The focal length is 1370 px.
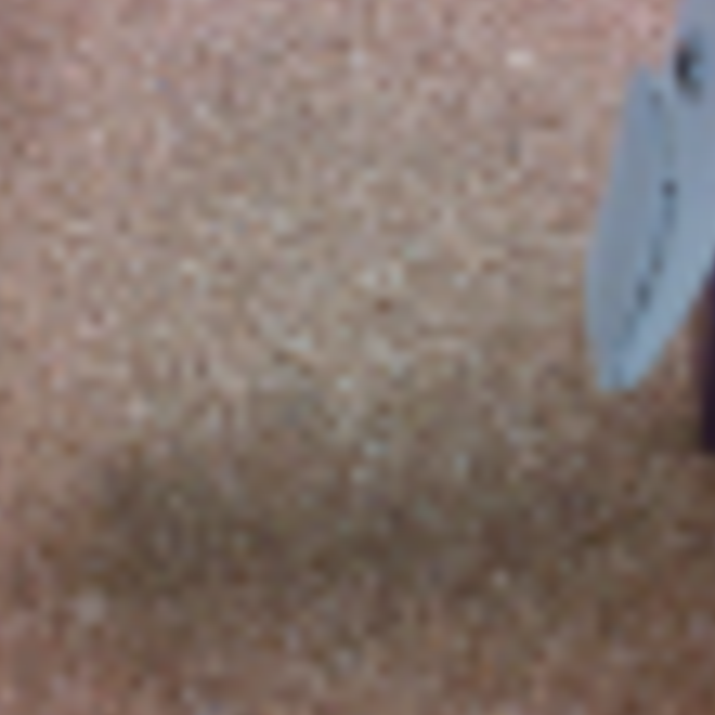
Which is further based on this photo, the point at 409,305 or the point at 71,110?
the point at 71,110

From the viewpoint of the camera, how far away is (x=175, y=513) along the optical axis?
0.220m

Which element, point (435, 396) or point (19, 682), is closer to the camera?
point (19, 682)

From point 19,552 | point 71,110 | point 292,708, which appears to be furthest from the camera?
point 71,110

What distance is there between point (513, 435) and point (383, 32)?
0.104m

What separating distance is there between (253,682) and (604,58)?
143 mm

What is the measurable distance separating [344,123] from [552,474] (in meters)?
0.090

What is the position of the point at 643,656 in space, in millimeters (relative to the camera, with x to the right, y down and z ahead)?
(41, 43, 197)

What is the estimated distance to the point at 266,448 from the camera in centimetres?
22.6

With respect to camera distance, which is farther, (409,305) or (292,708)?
(409,305)

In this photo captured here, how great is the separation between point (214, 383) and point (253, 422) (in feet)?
0.037

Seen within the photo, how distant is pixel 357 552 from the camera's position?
0.696 ft

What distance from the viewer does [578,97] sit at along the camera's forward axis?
0.871 ft

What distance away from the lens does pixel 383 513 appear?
21.6cm

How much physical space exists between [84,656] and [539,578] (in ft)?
0.227

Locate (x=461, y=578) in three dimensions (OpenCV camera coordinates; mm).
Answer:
(16, 33, 208)

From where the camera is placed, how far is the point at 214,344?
0.786 ft

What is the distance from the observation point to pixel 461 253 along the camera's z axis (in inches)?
9.68

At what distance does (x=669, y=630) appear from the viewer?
19.9 centimetres

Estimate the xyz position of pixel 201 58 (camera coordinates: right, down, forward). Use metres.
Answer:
(-0.033, -0.063, 0.285)

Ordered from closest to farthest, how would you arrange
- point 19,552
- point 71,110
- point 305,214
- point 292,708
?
point 292,708 → point 19,552 → point 305,214 → point 71,110

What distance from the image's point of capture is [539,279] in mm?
240

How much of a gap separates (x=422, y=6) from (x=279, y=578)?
0.135m
